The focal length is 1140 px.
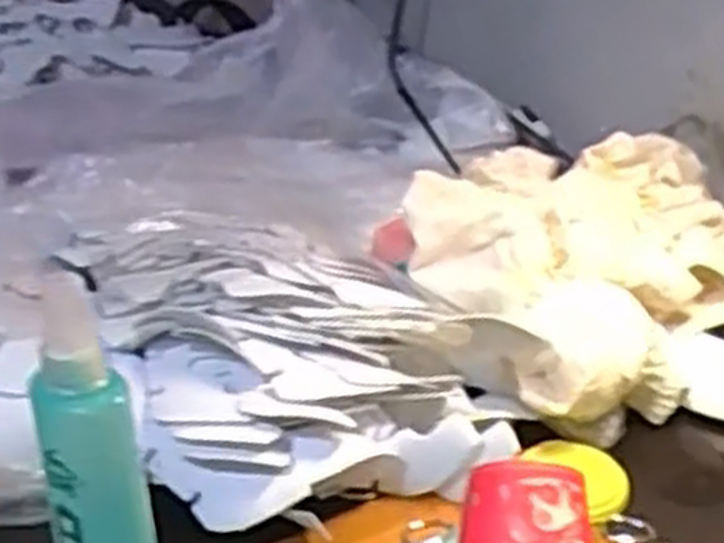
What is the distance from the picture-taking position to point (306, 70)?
35.84 inches

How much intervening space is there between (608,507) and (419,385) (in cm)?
12.6

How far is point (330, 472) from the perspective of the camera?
614 mm

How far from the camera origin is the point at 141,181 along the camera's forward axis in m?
0.713

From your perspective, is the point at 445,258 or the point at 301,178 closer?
the point at 445,258

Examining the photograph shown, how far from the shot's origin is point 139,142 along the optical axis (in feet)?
2.702

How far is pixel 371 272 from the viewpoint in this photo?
2.302ft

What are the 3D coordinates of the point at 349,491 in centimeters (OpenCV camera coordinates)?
(-0.7, 12.5, 64.2)

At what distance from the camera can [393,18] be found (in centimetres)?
107.9

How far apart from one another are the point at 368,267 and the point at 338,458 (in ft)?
0.438

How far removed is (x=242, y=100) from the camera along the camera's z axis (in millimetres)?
884

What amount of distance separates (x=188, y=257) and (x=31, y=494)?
0.181 metres

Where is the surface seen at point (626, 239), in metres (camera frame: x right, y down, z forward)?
(0.165, -0.020, 0.699)

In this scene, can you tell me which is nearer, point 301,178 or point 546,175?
point 546,175

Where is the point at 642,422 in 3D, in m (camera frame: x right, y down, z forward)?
(0.178, 0.096, 0.708)

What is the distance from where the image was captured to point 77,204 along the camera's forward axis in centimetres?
62.3

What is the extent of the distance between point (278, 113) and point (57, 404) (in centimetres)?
54.2

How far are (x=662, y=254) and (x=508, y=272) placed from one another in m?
0.116

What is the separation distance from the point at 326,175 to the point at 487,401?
23.1 centimetres

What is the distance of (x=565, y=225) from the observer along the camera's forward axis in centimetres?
68.0
